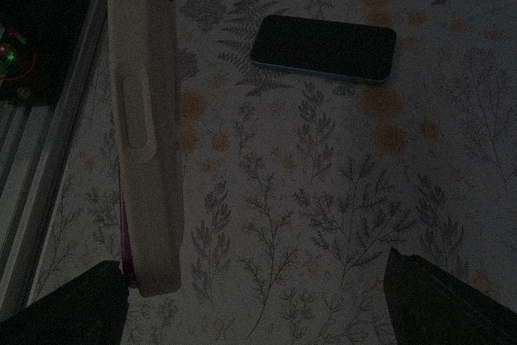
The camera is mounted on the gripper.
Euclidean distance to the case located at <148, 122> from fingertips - 0.053 m.
